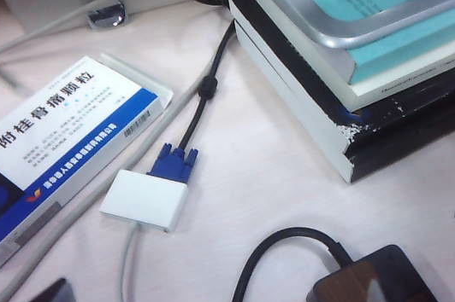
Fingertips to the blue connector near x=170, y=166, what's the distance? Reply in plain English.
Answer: Measured at the fingertips, my distance to the blue connector near x=170, y=166 is 24.7 cm.
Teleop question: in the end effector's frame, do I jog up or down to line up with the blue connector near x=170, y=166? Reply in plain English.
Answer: To aim directly at the blue connector near x=170, y=166, the end effector must shift, in its own frame, down.
